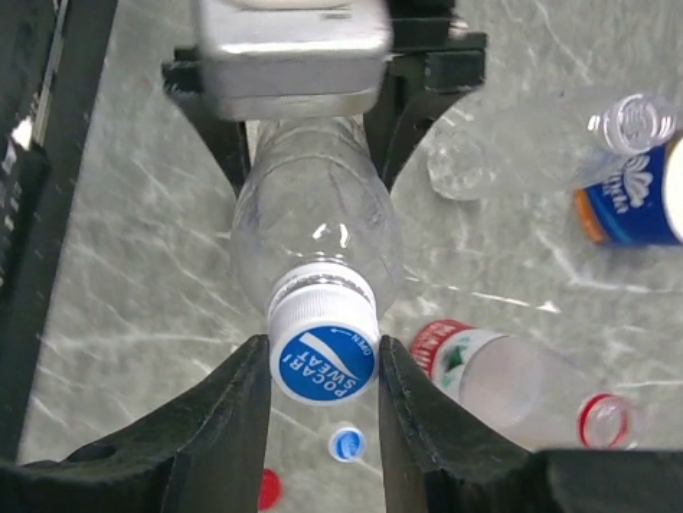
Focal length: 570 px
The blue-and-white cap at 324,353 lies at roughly 136 millimeters from the camera.
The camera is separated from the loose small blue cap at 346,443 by 461 millimeters.
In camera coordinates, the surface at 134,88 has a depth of 406 millimeters.
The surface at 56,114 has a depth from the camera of 394 millimeters.
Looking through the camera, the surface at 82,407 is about 402 millimeters away.
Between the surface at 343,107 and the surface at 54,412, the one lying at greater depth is the surface at 54,412.
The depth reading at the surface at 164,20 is 411 millimeters.
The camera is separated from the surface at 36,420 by 392 millimeters.
